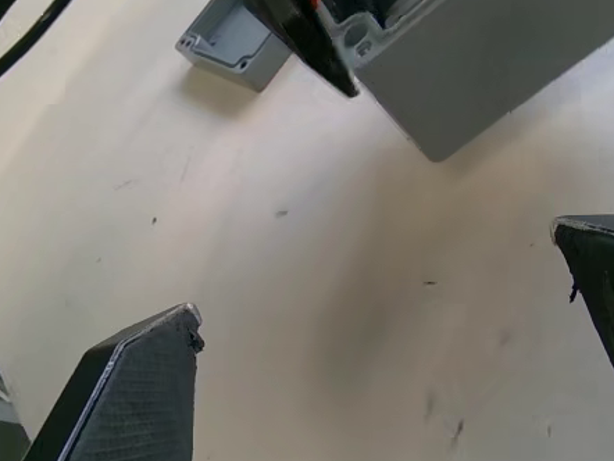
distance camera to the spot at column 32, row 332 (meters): 0.26
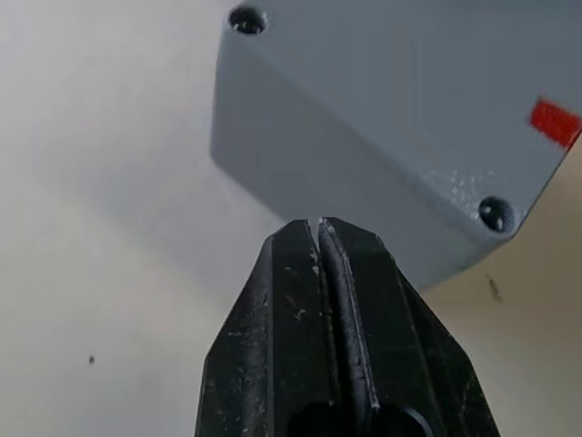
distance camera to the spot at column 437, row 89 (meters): 0.12
